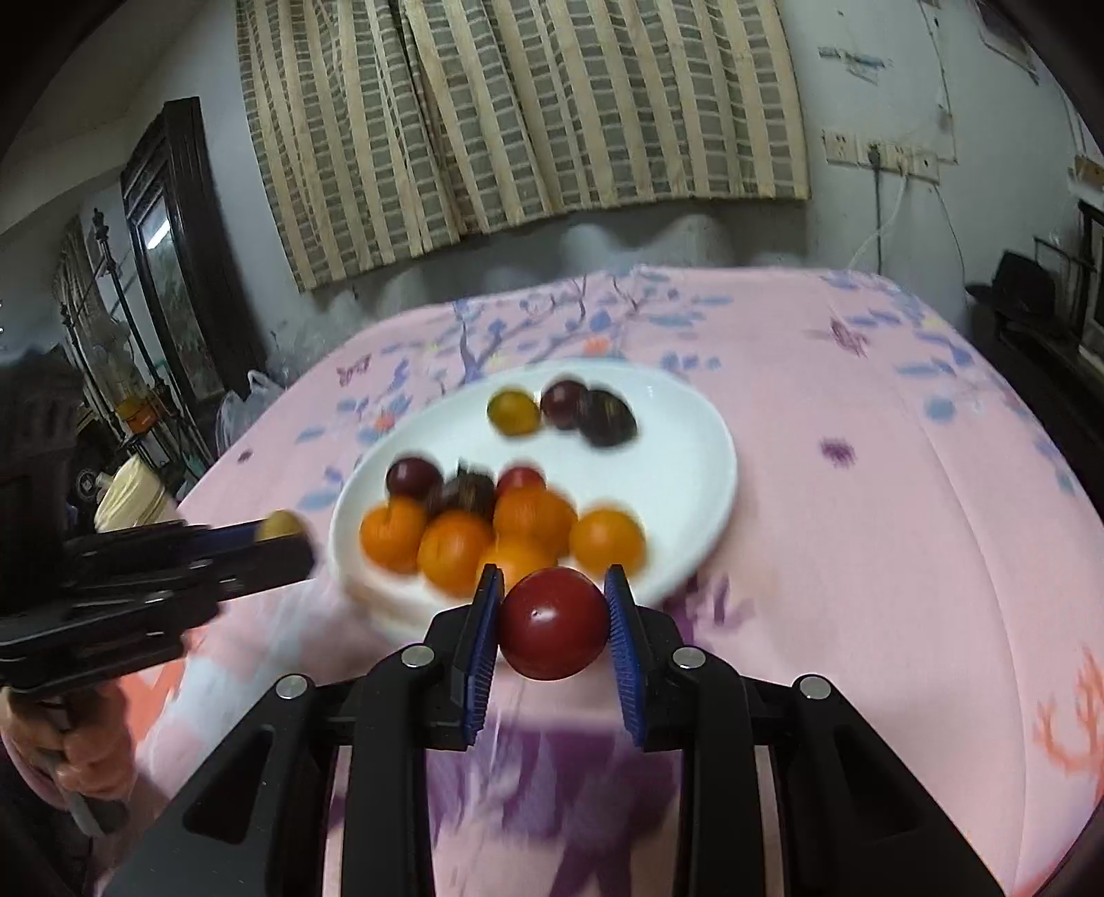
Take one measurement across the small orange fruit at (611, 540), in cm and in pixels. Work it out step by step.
Actual span ≈ 3.5 cm
Edges: (570, 543), (644, 539)
Apparent span = √((644 − 570)² + (543 − 539)²) = 74 px
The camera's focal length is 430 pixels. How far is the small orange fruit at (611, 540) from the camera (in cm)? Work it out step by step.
Depth = focal length × actual span / apparent span = 430 × 3.5 / 74 = 20.3 cm
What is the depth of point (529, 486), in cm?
22.6
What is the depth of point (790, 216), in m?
0.75
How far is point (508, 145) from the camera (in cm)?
70.6
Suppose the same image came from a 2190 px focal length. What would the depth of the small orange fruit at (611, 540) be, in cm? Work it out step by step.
Depth = focal length × actual span / apparent span = 2190 × 3.5 / 74 = 103.6 cm
